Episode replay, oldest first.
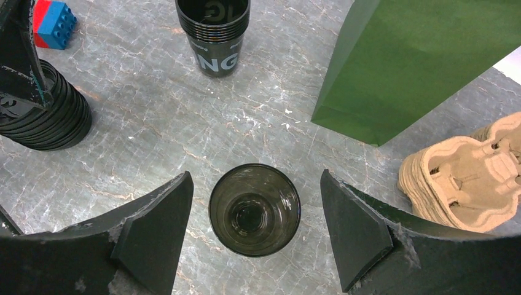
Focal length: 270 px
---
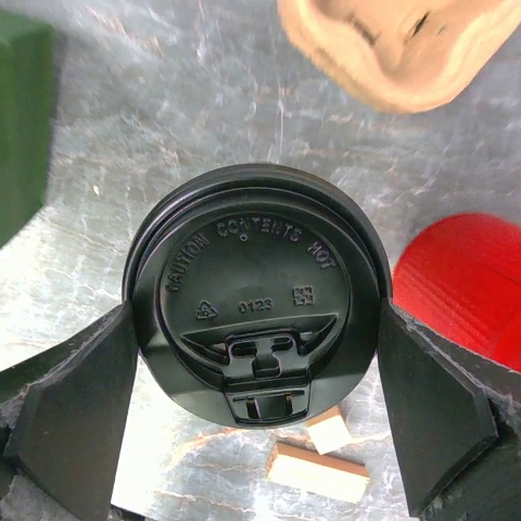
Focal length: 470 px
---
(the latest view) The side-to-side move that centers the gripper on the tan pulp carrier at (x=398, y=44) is 0.075 m right.
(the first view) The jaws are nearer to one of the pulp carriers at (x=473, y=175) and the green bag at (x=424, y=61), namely the green bag.
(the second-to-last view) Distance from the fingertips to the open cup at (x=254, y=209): 0.202 m.
